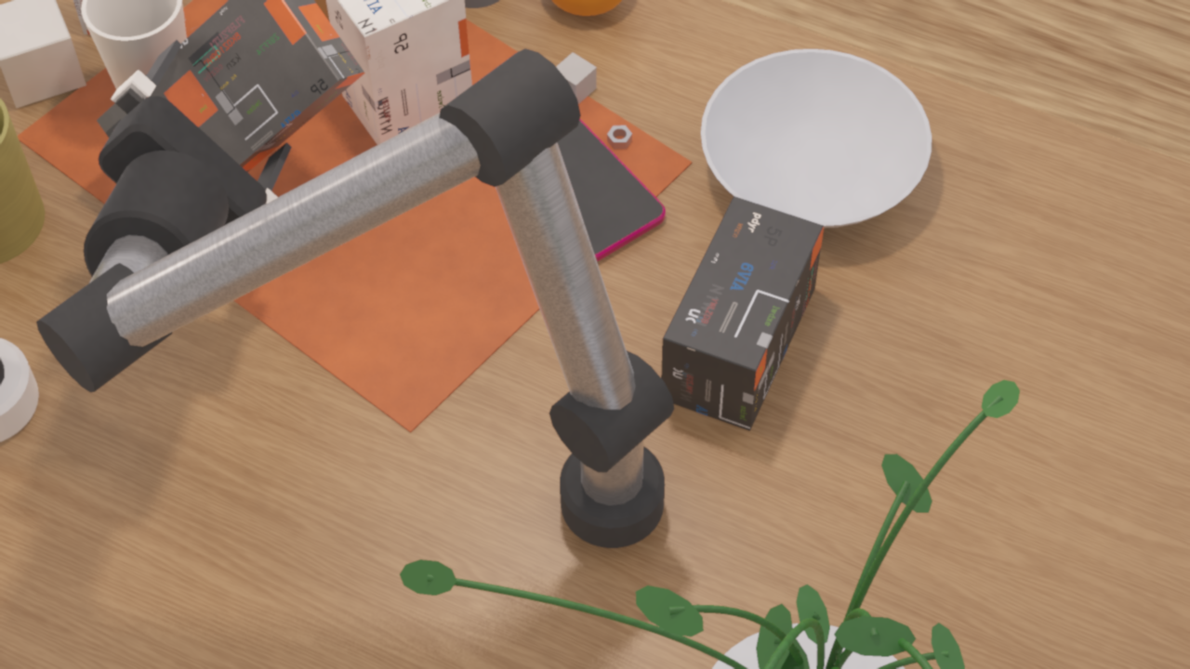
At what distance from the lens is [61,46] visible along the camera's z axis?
1.489 m

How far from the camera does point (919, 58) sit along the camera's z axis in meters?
2.415

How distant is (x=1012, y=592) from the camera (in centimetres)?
128.1

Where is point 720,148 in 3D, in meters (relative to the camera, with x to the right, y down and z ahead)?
(0.092, -0.137, 1.462)

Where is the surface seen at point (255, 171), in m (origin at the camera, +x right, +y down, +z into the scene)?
(-0.252, -0.121, 1.481)

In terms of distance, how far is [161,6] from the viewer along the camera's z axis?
146.5 centimetres

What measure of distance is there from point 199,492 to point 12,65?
38.2 centimetres

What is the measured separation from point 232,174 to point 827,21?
1.300m

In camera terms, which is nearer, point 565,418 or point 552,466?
point 565,418

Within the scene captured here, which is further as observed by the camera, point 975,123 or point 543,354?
point 975,123

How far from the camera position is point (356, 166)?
1086mm

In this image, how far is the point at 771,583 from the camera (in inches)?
50.62

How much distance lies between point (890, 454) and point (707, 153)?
1.455ft

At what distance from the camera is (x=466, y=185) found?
1.472 m

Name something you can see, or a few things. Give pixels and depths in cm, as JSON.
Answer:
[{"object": "cube", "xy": [579, 75], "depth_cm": 150.0}, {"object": "box", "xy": [255, 75], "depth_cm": 135.4}]

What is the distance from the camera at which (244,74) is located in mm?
1357

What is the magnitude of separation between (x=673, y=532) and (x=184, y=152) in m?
0.399

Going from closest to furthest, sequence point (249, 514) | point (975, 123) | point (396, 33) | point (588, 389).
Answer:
point (588, 389), point (249, 514), point (396, 33), point (975, 123)
